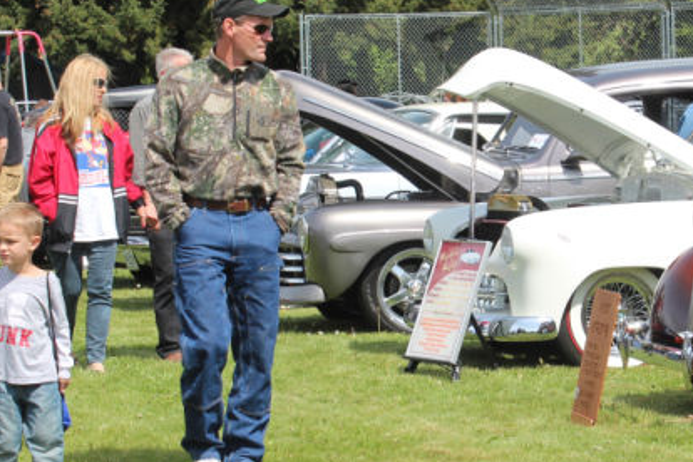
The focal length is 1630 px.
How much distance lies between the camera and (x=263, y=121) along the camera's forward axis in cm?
679

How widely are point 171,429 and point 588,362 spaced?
214 cm

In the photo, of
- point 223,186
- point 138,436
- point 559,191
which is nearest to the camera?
point 223,186

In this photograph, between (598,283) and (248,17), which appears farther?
(598,283)

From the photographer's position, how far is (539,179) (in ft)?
41.7

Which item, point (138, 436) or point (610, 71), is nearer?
point (138, 436)

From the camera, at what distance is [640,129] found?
10319 mm

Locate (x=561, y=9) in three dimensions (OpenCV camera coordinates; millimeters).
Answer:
(2999, -3102, 22625)

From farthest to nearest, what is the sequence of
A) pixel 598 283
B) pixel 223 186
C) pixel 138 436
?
pixel 598 283, pixel 138 436, pixel 223 186

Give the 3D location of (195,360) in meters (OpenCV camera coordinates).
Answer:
(-0.62, 0.53, 6.82)

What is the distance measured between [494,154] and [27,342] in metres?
7.27

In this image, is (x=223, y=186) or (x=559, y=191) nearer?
(x=223, y=186)

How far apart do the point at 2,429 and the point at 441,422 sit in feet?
8.46

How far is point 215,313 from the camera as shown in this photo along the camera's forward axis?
6718 millimetres

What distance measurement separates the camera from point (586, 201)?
1113cm

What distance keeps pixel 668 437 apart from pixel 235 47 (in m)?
2.82

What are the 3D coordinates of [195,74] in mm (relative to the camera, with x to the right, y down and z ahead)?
(-621, -646, 6815)

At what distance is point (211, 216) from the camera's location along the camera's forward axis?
670cm

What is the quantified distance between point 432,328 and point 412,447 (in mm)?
2287

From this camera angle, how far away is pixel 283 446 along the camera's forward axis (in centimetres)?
784

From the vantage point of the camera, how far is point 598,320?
829cm

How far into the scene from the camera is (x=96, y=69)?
10138 mm

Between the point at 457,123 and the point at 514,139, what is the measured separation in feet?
6.81
